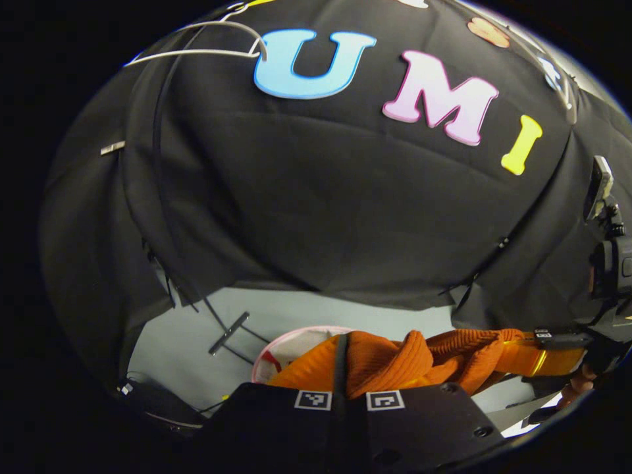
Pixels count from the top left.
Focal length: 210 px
Which is nearest the camera out of the spot at (x=417, y=317) and the spot at (x=221, y=199)?
the spot at (x=221, y=199)
Which is closest to the camera between the spot at (x=316, y=89) and the spot at (x=285, y=211)?
the spot at (x=316, y=89)
Depth to the spot at (x=463, y=155), please.
521 mm
Is it more than 1000 mm from the camera to the spot at (x=336, y=158)?
nope
I want to know how far the spot at (x=211, y=119) is from the camera.
508 mm
Judging from the image, how far is the spot at (x=211, y=119) from the spot at (x=463, y=155)?
826 mm
